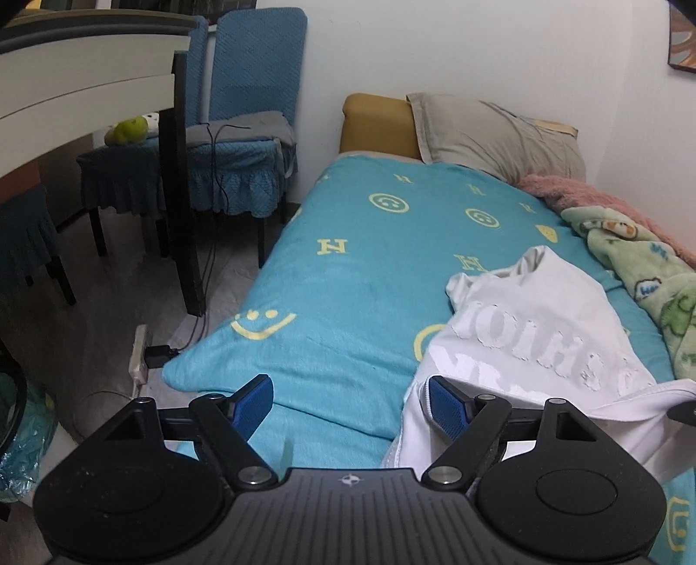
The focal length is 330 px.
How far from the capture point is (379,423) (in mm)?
248

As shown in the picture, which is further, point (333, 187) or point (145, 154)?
point (145, 154)

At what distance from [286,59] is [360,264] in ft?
3.398

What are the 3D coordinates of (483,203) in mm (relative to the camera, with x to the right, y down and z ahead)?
(318, -242, 714)

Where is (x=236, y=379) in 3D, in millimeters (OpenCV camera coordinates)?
(-107, 70, 285)

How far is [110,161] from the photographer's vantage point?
0.782m

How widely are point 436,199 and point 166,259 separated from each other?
96.7 centimetres

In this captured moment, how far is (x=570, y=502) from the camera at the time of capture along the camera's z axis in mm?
43

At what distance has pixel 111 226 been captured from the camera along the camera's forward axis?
47.75 inches

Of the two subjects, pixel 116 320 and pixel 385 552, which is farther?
pixel 116 320

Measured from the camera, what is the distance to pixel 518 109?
37.76 inches

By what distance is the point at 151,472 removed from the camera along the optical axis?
5.3 cm

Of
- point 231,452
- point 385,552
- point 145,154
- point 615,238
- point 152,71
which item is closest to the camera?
point 385,552

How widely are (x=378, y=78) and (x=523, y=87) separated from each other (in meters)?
0.563

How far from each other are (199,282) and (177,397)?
33.0 cm

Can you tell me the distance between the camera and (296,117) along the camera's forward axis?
113.5cm

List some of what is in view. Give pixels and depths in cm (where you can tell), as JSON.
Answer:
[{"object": "teal bed sheet", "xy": [348, 283], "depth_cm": 39.8}, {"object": "bed stand blue-covered chairs", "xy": [244, 109], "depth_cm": 105.6}, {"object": "dark table leg", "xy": [179, 174], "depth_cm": 61.0}, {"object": "power strip", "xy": [139, 354], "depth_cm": 67.1}, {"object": "white T-shirt", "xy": [535, 322]}]

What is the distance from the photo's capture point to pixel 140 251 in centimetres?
108.7
